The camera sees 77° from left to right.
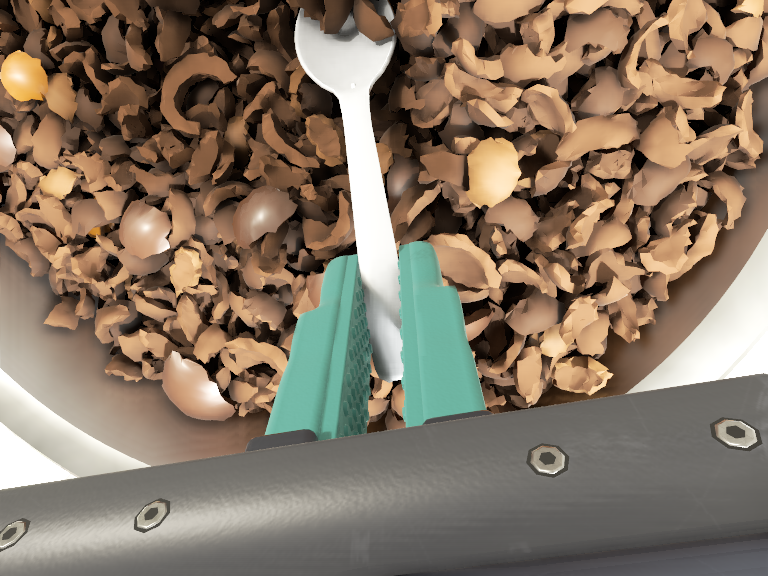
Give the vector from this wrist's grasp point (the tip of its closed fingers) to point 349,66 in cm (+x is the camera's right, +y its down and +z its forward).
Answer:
(-1.3, -7.5, 1.8)

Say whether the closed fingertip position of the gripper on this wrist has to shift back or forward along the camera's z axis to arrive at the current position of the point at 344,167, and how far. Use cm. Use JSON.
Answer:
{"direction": "forward", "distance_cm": 4.5}

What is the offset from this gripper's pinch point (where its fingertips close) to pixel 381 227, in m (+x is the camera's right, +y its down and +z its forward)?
(-0.001, -0.014, -0.010)

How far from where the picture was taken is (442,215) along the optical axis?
18.0 centimetres

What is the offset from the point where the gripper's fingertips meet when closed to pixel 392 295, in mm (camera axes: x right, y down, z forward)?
(2, 6, -15)

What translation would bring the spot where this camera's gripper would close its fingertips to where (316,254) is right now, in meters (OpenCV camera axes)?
(-0.028, -0.010, 0.043)

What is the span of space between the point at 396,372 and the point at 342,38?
12.4cm

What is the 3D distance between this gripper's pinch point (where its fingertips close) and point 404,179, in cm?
4.5

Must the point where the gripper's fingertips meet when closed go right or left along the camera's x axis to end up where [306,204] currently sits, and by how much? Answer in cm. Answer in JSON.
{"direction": "left", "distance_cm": 3.1}

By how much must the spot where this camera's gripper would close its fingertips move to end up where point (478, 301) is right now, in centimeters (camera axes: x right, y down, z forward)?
(3.6, 0.9, 3.5)

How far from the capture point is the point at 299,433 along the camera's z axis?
8.3cm

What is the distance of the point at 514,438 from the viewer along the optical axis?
60 millimetres

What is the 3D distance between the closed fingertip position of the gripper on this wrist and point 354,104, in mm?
57

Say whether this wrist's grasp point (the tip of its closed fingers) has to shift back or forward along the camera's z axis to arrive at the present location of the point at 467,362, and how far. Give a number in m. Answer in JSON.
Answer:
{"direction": "back", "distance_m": 0.059}

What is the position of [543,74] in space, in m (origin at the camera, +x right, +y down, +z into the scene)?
(0.050, -0.067, 0.153)

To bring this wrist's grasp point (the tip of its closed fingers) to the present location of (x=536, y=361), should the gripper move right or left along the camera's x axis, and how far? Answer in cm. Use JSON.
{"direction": "right", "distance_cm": 5.6}

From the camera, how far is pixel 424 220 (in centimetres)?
17.5

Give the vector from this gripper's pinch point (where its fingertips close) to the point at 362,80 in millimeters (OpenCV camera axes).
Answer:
(-8, -67, 11)
